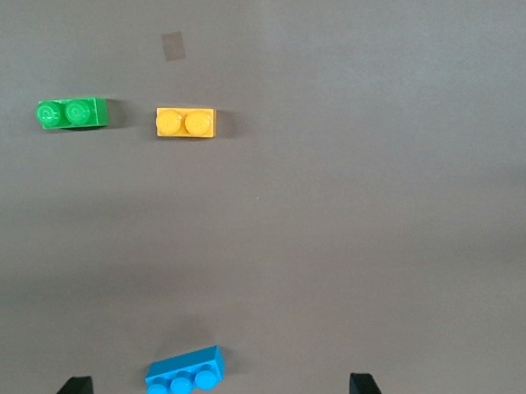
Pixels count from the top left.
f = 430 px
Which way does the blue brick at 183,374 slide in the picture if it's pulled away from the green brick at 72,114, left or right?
Right.
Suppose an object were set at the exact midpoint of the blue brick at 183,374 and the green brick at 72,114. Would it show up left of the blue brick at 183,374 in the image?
Yes.
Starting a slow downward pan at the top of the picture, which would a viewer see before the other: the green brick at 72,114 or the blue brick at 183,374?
The green brick.
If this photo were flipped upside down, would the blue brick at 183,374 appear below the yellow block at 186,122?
No.
